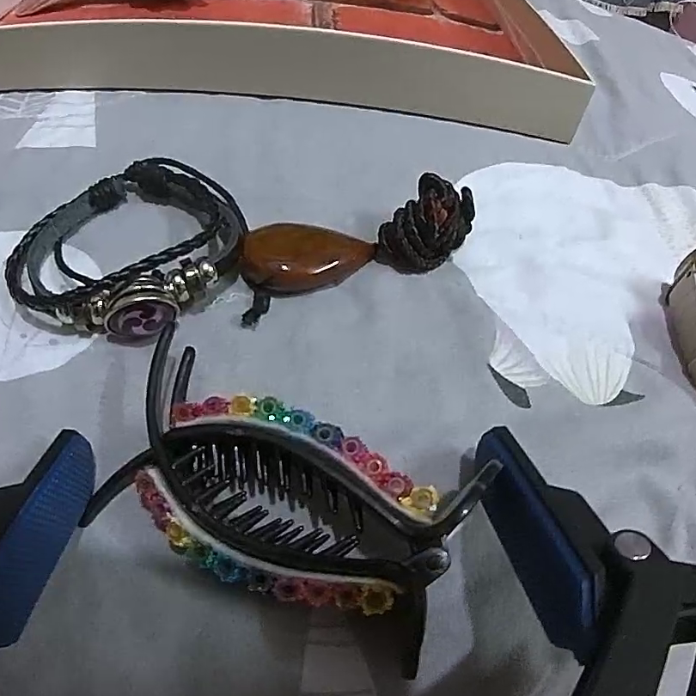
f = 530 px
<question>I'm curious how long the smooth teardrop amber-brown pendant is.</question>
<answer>3.6 centimetres</answer>
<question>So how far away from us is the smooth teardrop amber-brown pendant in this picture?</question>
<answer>15.4 centimetres</answer>
